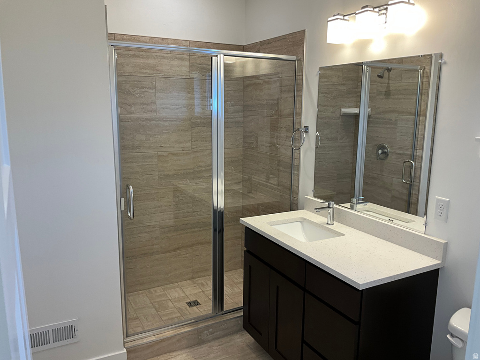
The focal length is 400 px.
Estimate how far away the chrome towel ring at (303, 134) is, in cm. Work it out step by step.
Opposite edges: (304, 125), (295, 150)
Real size ~ 19.1 cm
Apparent size = sqrt((304 - 295)**2 + (150 - 125)**2) = 27 px
Distance = focal length * real size / apparent size = 400 * 19.1 / 27 = 283.0 cm
